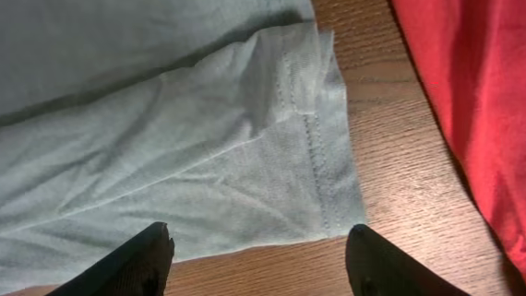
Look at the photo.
For alignment with the fabric at pixel (475, 9), how should the TCP move sideways and vertically in the tool frame?
Answer:
9.6 centimeters right and 6.5 centimeters up to line up with the fabric at pixel (475, 9).
How far should the end effector advance along its axis to be level with the fabric at pixel (475, 9)?
Answer:
Around 7.1 centimeters to go.
